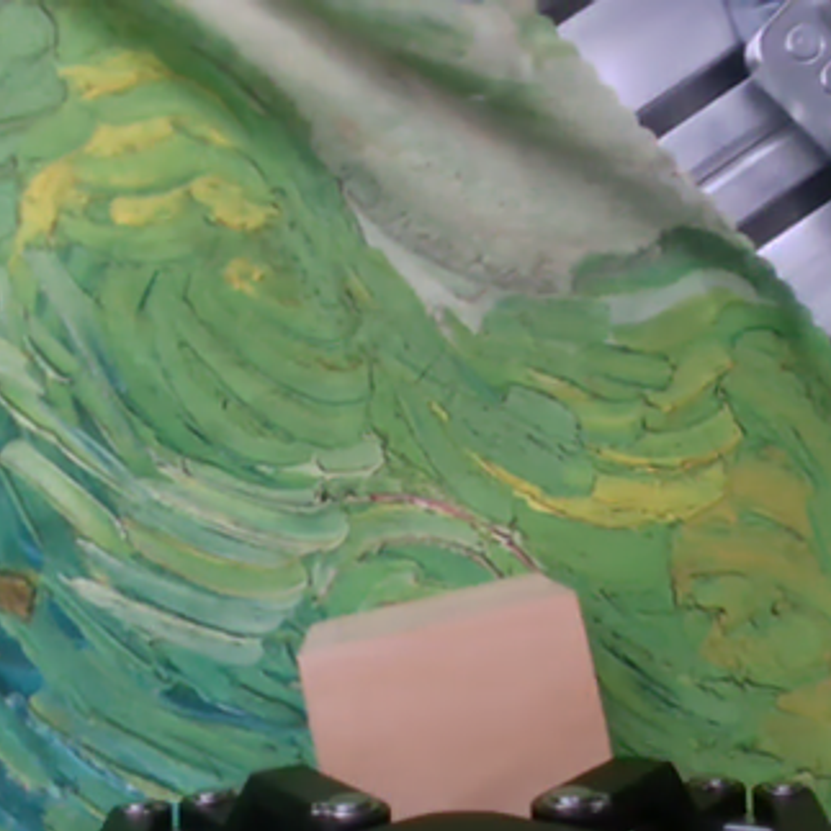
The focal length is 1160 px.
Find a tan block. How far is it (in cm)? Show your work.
Position in the image: (448, 680)
Edge pixels: (314, 743), (595, 678)
Size in the image = √((595 − 314)² + (743 − 678)²) = 288 px
Real size ≈ 6.0 cm
Distance = focal length × real size ÷ size in the image = 1160 × 6.0 ÷ 288 = 24.2 cm
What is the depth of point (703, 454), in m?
0.307
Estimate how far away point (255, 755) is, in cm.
29.5
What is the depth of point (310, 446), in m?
0.299
